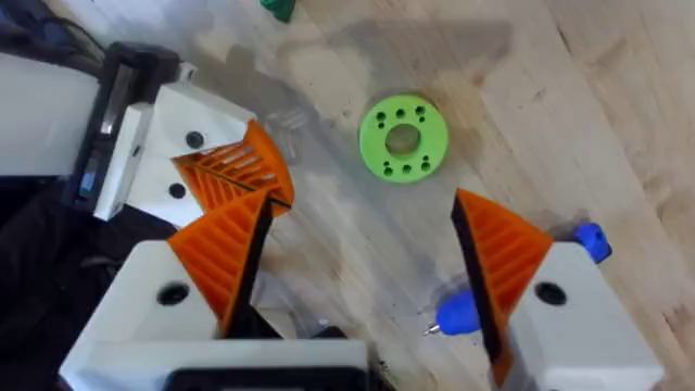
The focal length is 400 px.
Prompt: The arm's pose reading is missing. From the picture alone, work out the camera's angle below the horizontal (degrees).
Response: 68

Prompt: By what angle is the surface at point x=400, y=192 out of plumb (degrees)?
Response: 90

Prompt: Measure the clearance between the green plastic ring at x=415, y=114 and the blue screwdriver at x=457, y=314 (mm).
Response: 150

